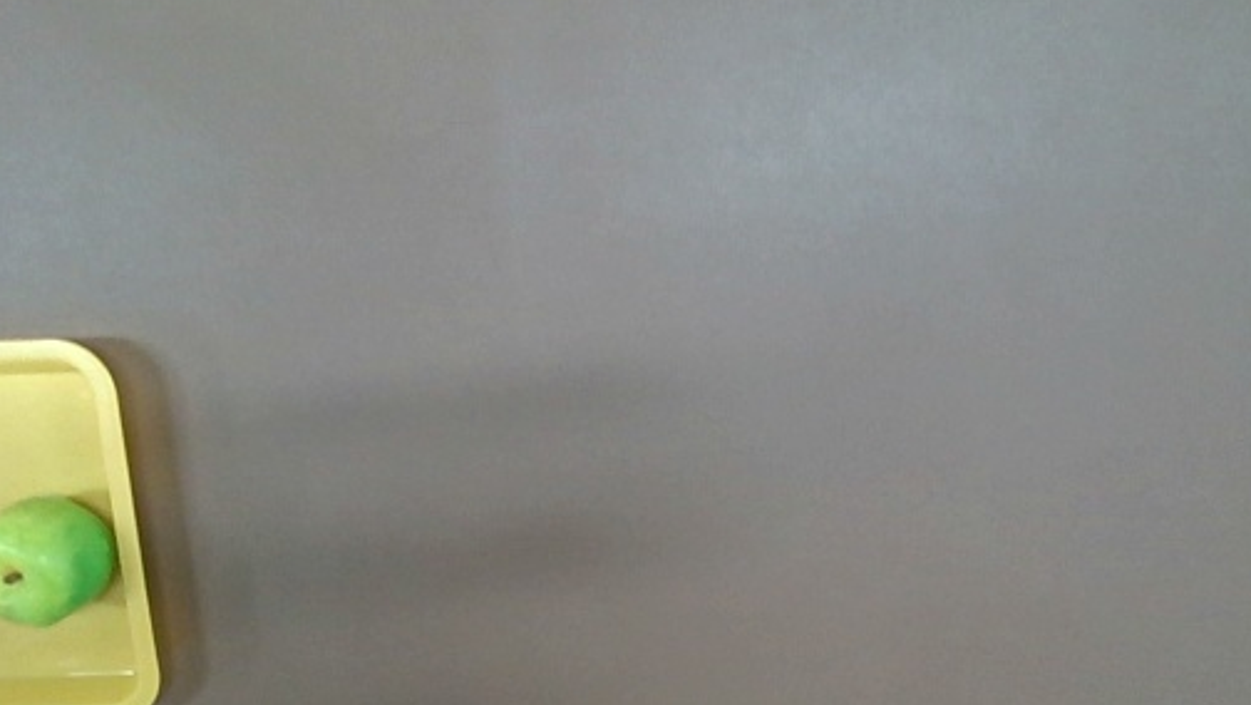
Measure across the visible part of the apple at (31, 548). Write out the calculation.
True size ≈ 7.5 cm
Opposite edges: (8, 509), (70, 614)
Size in pixels = √((70 − 8)² + (614 − 509)²) = 122 px
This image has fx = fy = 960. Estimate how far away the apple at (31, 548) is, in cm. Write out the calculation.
Distance from the camera = focal length × true size ÷ size in pixels = 960 × 7.5 ÷ 122 = 59.0 cm
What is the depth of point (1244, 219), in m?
0.606
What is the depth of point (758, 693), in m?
0.676
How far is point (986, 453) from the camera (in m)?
0.639
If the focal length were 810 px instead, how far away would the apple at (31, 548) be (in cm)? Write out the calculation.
Distance from the camera = focal length × true size ÷ size in pixels = 810 × 7.5 ÷ 122 = 49.8 cm
